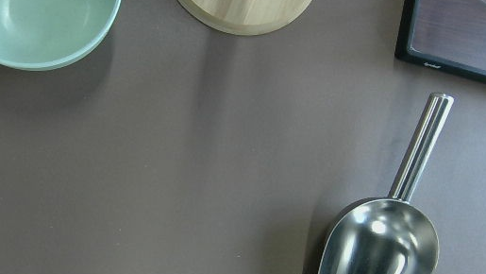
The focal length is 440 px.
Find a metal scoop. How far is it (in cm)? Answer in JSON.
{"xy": [379, 256], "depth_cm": 37.6}
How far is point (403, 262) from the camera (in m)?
0.37
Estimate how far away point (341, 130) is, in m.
0.40
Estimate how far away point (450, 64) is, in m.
0.40
